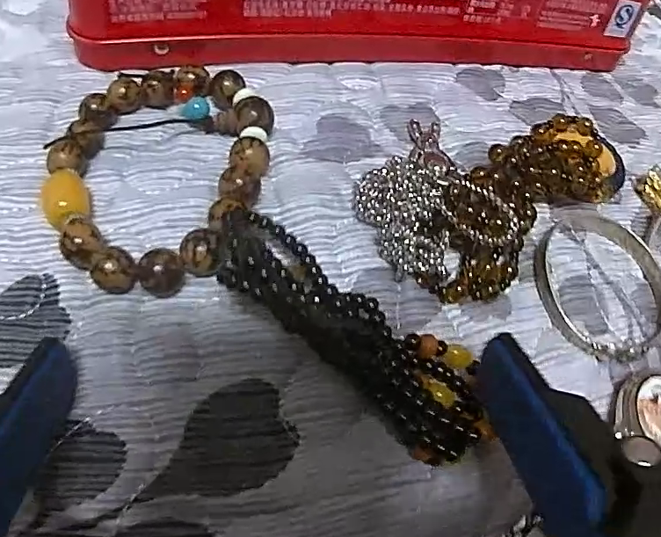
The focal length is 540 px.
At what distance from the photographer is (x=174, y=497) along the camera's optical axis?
0.334ft

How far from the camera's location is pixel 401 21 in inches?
6.91

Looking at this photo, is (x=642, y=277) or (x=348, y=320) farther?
(x=642, y=277)

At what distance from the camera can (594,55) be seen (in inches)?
8.27

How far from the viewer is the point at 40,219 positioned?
0.130 metres

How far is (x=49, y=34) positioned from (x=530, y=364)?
193 millimetres

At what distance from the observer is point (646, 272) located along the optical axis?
0.158 meters

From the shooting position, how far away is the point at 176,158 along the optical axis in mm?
149

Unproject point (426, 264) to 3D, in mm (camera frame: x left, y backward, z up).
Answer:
(-25, -137, 1)

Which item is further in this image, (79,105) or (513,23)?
(513,23)

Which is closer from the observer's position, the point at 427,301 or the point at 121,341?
the point at 121,341

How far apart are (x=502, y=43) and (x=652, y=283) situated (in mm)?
107

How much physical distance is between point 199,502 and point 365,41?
6.12 inches

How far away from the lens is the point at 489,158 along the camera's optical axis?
17.3cm

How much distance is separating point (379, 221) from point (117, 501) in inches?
3.75

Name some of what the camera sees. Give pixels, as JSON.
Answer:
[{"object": "black bead strand", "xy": [347, 340]}, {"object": "brown bead bracelet", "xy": [154, 191]}]

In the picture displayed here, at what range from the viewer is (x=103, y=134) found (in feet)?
0.479

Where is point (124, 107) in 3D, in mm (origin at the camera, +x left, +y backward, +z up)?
(63, -151, 48)
